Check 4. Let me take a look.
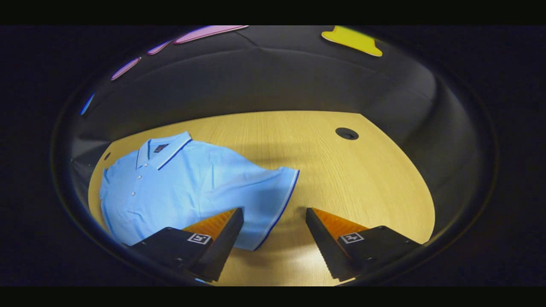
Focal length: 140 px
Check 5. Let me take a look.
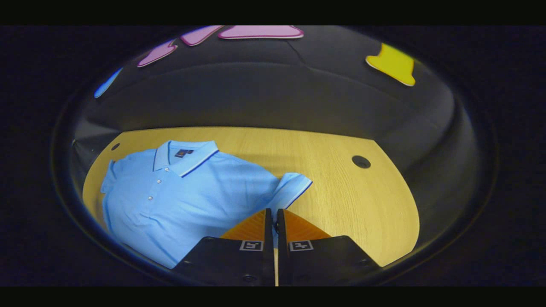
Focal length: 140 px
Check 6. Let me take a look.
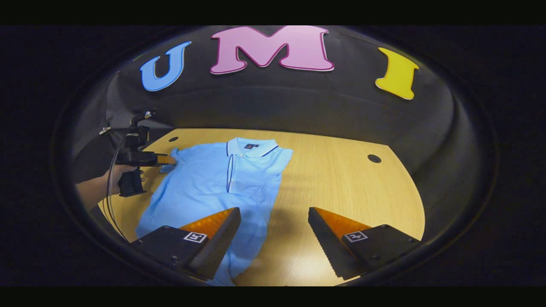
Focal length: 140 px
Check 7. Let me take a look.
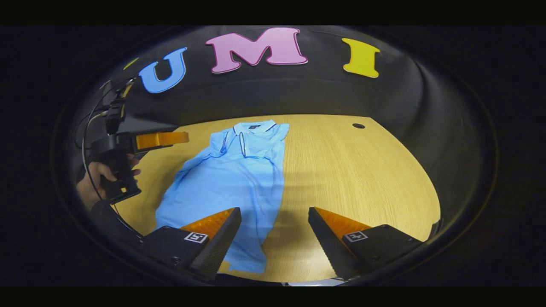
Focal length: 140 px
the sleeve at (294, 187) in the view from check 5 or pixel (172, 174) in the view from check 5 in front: the sleeve at (294, 187) in the view from check 5
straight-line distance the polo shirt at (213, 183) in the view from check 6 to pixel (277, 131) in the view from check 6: 38 cm
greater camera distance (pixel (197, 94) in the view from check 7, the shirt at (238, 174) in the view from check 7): pixel (197, 94) in the view from check 7
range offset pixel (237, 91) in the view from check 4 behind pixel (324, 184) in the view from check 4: 12 cm
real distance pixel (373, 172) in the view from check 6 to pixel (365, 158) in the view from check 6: 9 cm
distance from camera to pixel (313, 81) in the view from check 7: 51 cm
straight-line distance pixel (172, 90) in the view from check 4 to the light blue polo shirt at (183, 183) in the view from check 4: 31 cm
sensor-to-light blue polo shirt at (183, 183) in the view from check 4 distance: 20 cm
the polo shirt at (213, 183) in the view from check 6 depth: 34 cm
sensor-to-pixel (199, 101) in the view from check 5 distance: 32 cm
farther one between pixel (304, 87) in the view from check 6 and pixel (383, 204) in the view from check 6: pixel (304, 87) in the view from check 6
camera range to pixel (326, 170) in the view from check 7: 33 cm
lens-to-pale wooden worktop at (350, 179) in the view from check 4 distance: 21 cm
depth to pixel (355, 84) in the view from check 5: 28 cm
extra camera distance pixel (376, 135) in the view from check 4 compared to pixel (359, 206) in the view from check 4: 16 cm
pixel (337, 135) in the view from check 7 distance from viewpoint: 48 cm
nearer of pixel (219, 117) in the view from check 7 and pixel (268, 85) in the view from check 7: pixel (268, 85) in the view from check 7
